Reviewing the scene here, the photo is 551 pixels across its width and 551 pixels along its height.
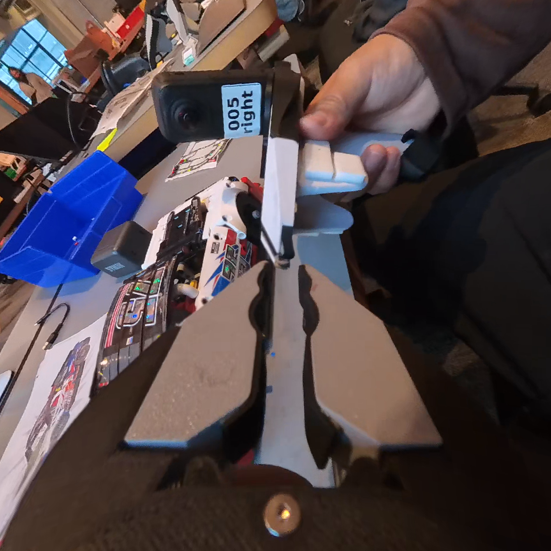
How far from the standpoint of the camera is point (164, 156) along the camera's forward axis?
72.3cm

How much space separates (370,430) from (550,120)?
4.329ft

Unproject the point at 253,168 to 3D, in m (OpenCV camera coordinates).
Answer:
(-0.028, -0.135, 0.413)

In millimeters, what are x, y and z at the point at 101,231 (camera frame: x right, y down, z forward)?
(-297, -72, 554)

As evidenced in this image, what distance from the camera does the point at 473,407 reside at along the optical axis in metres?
0.067

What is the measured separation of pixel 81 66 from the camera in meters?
3.348

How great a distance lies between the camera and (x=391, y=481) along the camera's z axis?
57 millimetres

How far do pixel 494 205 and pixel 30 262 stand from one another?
0.678 m

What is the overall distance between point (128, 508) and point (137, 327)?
7.16 inches

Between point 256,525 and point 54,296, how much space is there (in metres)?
0.741

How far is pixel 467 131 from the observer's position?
0.713 meters

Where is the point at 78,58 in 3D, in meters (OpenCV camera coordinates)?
(-1.900, -2.081, 3.262)

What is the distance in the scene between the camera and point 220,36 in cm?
57.0

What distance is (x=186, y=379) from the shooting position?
77 millimetres

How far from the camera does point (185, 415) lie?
68 mm

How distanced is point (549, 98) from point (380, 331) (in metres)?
1.292

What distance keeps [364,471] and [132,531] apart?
0.040 metres

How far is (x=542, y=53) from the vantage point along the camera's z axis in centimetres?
112.1
